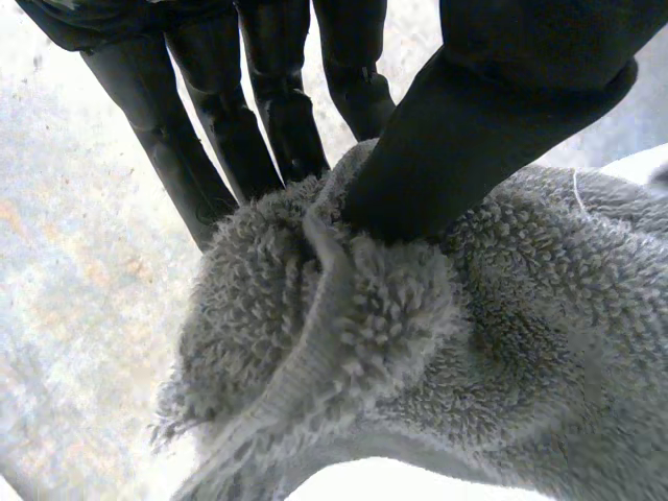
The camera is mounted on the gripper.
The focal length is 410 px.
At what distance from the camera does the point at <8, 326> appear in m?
0.618 metres from the camera.
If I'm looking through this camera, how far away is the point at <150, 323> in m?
Looks like 0.669 metres.
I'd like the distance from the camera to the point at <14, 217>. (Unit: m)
0.635 metres, roughly.
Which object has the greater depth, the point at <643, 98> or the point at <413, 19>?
The point at <643, 98> is further away.
